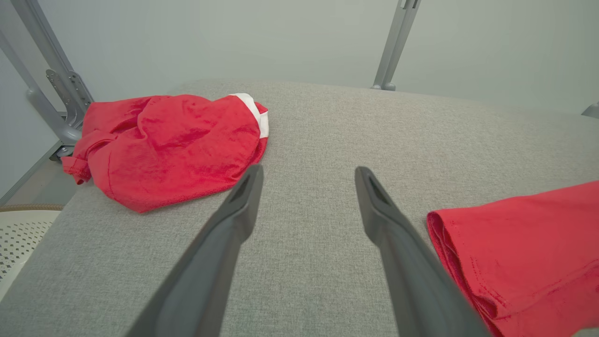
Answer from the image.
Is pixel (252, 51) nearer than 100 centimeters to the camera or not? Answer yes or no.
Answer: Yes.
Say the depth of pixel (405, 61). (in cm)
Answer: 71.1 centimeters.
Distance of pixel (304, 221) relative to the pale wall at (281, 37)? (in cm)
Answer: 57.5 centimeters.
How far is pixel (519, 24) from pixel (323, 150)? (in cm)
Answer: 81.1 centimeters.
